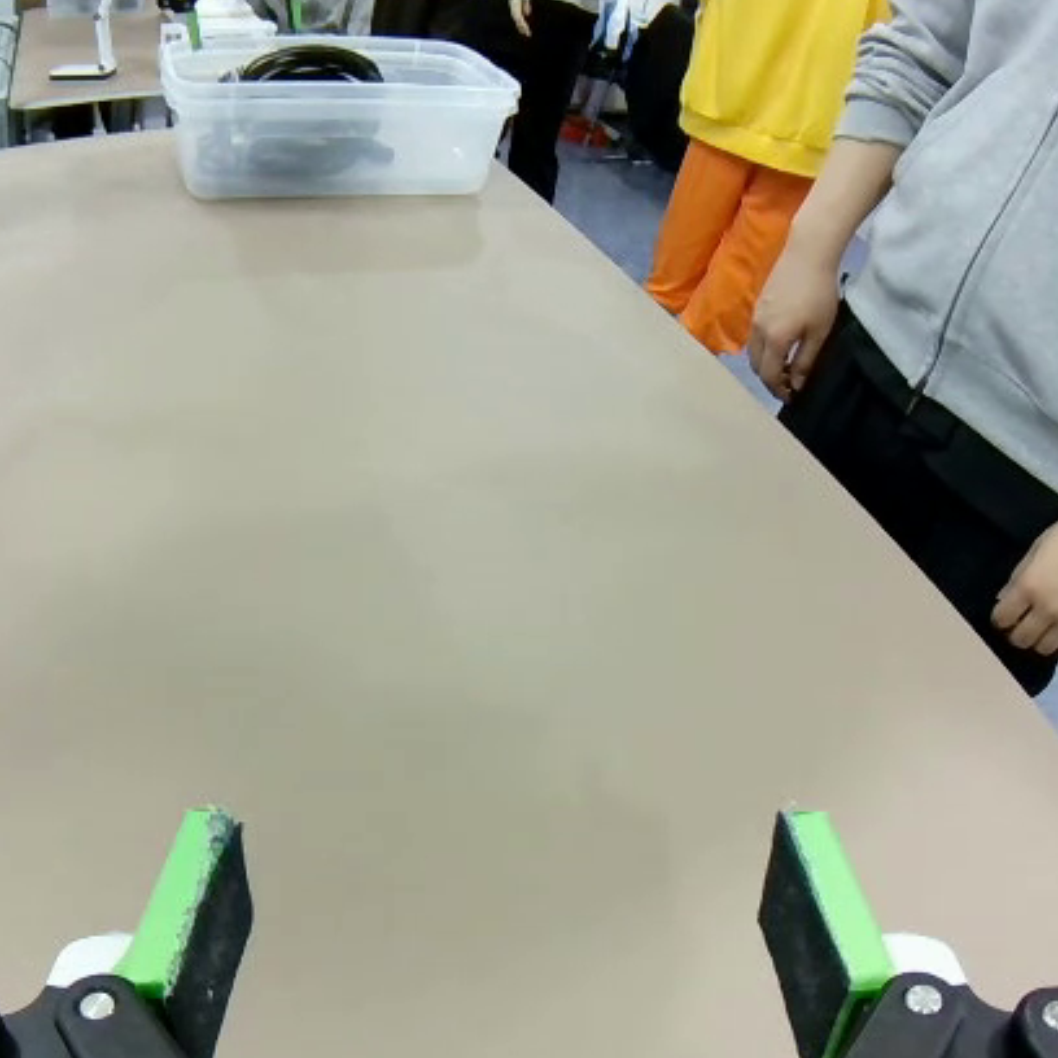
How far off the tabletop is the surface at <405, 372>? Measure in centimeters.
0.0 cm
